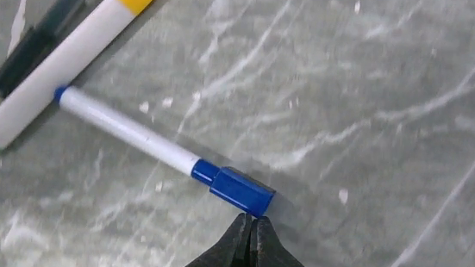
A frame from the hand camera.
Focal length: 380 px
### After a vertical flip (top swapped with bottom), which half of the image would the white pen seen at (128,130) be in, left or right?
left

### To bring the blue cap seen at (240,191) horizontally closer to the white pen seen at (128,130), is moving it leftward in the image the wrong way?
no

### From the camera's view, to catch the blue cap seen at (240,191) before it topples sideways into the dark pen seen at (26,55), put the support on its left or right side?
left

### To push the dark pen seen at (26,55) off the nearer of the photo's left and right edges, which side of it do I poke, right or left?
right

